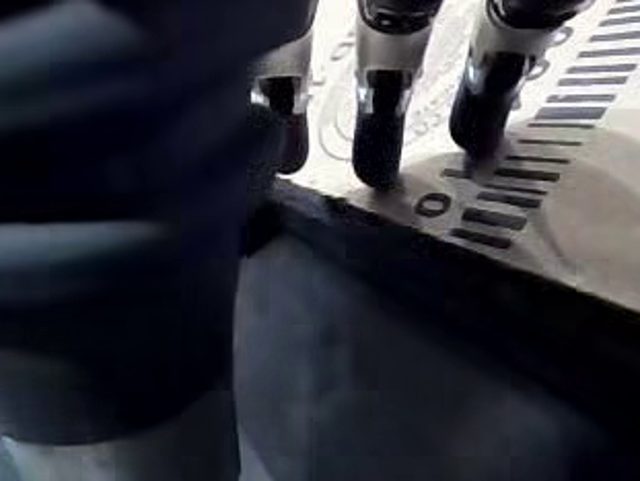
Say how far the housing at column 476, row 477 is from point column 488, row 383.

1.7 centimetres

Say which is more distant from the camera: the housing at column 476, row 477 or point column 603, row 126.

point column 603, row 126

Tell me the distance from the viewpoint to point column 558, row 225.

12.0 centimetres

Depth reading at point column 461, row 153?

15.0 centimetres

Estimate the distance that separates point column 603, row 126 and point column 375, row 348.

6.0 centimetres

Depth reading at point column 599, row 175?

11.9 centimetres

